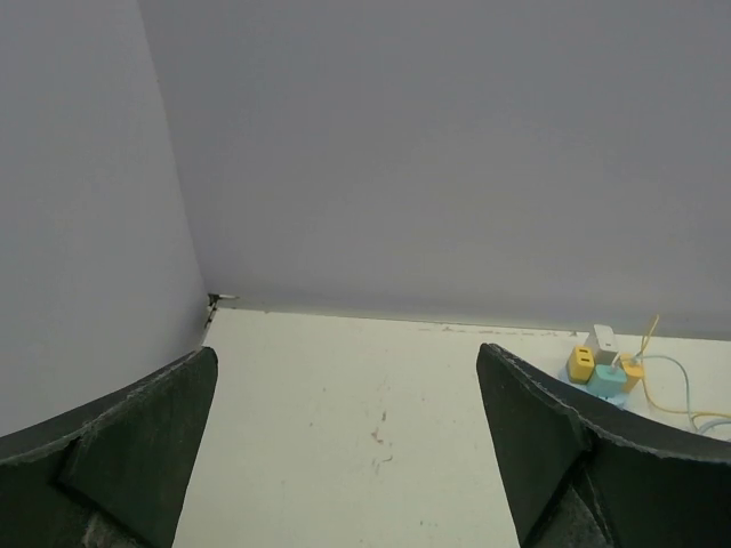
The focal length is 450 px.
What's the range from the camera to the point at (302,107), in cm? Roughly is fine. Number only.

61

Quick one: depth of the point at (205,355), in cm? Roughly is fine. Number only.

14

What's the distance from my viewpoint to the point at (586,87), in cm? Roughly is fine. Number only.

58

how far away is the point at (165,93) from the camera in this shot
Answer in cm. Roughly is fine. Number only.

61

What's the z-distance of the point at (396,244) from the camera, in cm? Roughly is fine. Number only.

75

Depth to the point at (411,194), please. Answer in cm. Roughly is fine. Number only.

69

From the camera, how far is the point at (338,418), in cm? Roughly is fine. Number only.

65

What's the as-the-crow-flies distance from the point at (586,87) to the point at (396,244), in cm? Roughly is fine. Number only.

35

